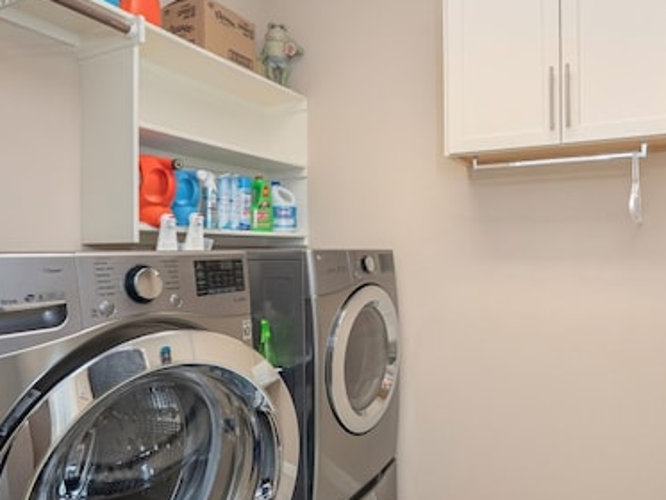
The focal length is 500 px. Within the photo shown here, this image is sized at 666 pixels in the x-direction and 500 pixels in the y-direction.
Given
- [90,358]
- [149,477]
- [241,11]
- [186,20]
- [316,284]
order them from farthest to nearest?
[241,11] > [186,20] > [316,284] > [149,477] > [90,358]

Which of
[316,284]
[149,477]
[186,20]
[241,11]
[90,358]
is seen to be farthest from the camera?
[241,11]

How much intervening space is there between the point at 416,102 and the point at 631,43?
89 centimetres

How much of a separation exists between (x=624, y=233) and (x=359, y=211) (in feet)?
3.63

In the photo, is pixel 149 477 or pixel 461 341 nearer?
pixel 149 477

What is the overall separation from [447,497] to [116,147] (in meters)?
1.85

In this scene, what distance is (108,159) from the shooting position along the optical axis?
172 centimetres

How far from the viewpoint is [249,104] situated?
2393mm

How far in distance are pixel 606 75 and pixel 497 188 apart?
0.59 metres

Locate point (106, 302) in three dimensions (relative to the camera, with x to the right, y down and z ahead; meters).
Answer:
(-0.40, 0.10, 0.96)

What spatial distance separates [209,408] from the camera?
124cm

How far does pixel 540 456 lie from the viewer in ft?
6.12

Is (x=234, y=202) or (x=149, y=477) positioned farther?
(x=234, y=202)

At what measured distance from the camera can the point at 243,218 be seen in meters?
2.12

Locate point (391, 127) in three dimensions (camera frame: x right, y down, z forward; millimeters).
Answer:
(274, -547, 2202)

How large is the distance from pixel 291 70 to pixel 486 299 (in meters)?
1.45

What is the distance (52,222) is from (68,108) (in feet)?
1.28

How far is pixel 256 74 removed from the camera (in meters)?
2.15

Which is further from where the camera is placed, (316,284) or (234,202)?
(234,202)

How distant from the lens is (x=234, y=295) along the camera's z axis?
3.97 ft

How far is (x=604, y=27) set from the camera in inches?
58.2

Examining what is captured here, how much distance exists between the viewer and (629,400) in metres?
1.69

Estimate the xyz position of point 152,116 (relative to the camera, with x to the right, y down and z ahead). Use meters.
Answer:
(-0.66, -0.50, 1.97)
